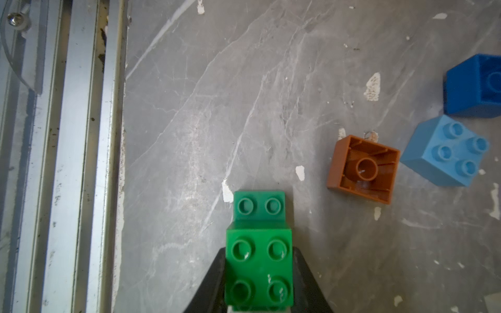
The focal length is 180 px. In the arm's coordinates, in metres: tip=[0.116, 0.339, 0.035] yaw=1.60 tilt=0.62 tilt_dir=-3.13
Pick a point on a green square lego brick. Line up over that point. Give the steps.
Green square lego brick: at (258, 268)
Spot straight below the gripper: (257, 257)
Error right in the picture ≈ 0.001 m
Error up in the picture ≈ 0.000 m
Picture right, in the arm's axes = (cos(yaw), sin(yaw)) = (cos(1.60), sin(1.60)) = (-0.029, 1.000)
Picture up, in the arm's axes = (-sin(yaw), cos(yaw)) = (-1.000, -0.029)
Move = error right × picture right + error up × picture up = 0.001 × (-0.029, 1.000) + 0.000 × (-1.000, -0.029) = (0.000, 0.001) m
Target = tip + move = (0.116, 0.339) + (0.000, 0.001) = (0.116, 0.340) m
Length of the move = √(0.000² + 0.001²) = 0.001 m
Lined up before moving (within 0.02 m)? 0.001 < 0.02, so yes
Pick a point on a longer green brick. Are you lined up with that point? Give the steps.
Longer green brick: at (258, 205)
Spot straight below the gripper: (257, 257)
Error right in the picture ≈ 0.002 m
Error up in the picture ≈ 0.025 m
Picture right, in the arm's axes = (cos(yaw), sin(yaw)) = (cos(1.60), sin(1.60)) = (-0.029, 1.000)
Picture up, in the arm's axes = (-sin(yaw), cos(yaw)) = (-1.000, -0.029)
Move = error right × picture right + error up × picture up = 0.002 × (-0.029, 1.000) + 0.025 × (-1.000, -0.029) = (-0.025, 0.001) m
Target = tip + move = (0.116, 0.339) + (-0.025, 0.001) = (0.091, 0.340) m
Length of the move = √((-0.025)² + 0.001²) = 0.025 m
Lined up (within 0.02 m)? 0.025 ≥ 0.02, so no
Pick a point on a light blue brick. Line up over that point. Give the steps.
Light blue brick: at (447, 151)
Spot straight below the gripper: (257, 257)
Error right in the picture ≈ 0.120 m
Error up in the picture ≈ 0.056 m
Picture right, in the arm's axes = (cos(yaw), sin(yaw)) = (cos(1.60), sin(1.60)) = (-0.029, 1.000)
Picture up, in the arm's axes = (-sin(yaw), cos(yaw)) = (-1.000, -0.029)
Move = error right × picture right + error up × picture up = 0.120 × (-0.029, 1.000) + 0.056 × (-1.000, -0.029) = (-0.059, 0.118) m
Target = tip + move = (0.116, 0.339) + (-0.059, 0.118) = (0.057, 0.457) m
Length of the move = √((-0.059)² + 0.118²) = 0.132 m
Lined up before moving (within 0.02 m)? 0.132 ≥ 0.02, so no
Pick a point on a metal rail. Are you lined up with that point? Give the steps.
Metal rail: at (75, 136)
Spot straight below the gripper: (257, 257)
Error right in the picture ≈ -0.133 m
Error up in the picture ≈ 0.069 m
Picture right, in the arm's axes = (cos(yaw), sin(yaw)) = (cos(1.60), sin(1.60)) = (-0.029, 1.000)
Picture up, in the arm's axes = (-sin(yaw), cos(yaw)) = (-1.000, -0.029)
Move = error right × picture right + error up × picture up = -0.133 × (-0.029, 1.000) + 0.069 × (-1.000, -0.029) = (-0.065, -0.135) m
Target = tip + move = (0.116, 0.339) + (-0.065, -0.135) = (0.051, 0.204) m
Length of the move = √((-0.065)² + (-0.135)²) = 0.150 m
Lined up (within 0.02 m)? 0.150 ≥ 0.02, so no
